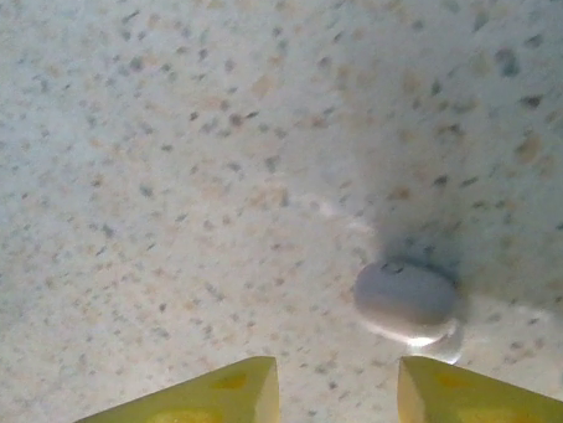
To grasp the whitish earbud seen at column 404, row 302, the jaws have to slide right.
